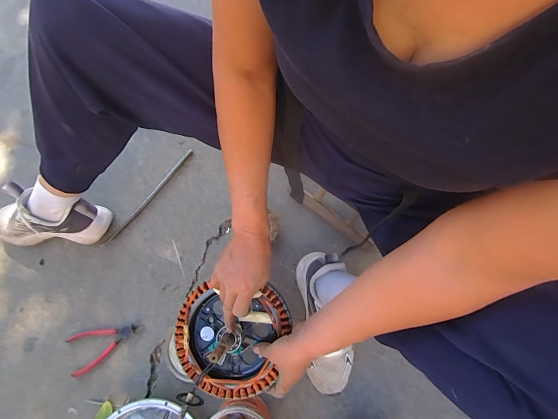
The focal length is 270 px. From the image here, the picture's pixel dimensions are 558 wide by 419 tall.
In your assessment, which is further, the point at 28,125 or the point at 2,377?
the point at 28,125

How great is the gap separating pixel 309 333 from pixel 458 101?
1.064 ft

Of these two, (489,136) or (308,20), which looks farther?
(308,20)

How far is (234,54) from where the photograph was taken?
11.72 inches

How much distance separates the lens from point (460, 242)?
0.251m

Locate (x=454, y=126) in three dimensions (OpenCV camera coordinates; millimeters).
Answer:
(109, -52, 170)

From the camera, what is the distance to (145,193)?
666 mm

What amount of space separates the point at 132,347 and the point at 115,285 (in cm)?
13.5

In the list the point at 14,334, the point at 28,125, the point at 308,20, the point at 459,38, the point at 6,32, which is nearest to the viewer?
the point at 459,38

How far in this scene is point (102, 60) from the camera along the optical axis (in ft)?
1.076

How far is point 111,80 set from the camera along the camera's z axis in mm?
343

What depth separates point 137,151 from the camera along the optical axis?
2.309 ft

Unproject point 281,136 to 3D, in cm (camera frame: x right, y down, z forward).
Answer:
(0.3, -11.1, 41.7)

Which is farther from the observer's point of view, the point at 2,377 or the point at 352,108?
the point at 2,377

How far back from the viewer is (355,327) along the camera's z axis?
0.333m

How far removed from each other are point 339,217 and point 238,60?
424 millimetres

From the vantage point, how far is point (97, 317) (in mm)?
570

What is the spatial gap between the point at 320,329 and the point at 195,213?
407 mm

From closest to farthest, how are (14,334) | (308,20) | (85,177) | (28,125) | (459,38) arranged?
(459,38) < (308,20) < (85,177) < (14,334) < (28,125)

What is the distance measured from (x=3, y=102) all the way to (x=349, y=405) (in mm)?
1135

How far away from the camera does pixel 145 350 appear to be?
1.830 feet

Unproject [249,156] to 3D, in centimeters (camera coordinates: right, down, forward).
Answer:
(-4.0, -7.1, 36.8)

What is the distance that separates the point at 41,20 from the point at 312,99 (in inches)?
12.89
